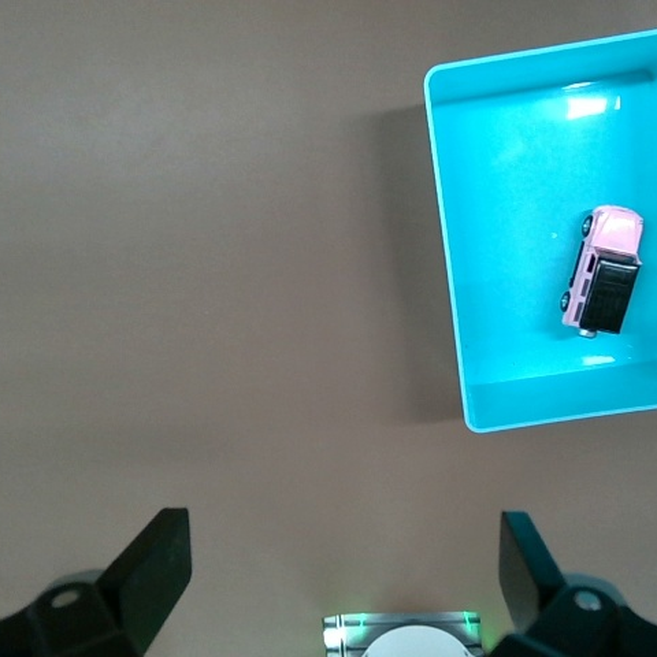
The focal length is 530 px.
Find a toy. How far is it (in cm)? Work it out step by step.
Pixel: (596, 300)
Endpoints: (585, 335), (622, 208)
Span in the image = sqrt((622 - 585)^2 + (335 - 208)^2) = 132 px
Real span ≈ 13.0 cm
Depth = focal length * real span / span in the image = 530 * 13.0 / 132 = 52.2 cm
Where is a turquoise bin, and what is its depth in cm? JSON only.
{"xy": [548, 133], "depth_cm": 52.4}
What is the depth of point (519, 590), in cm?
12.7
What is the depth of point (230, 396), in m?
0.59
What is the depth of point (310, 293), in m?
0.56
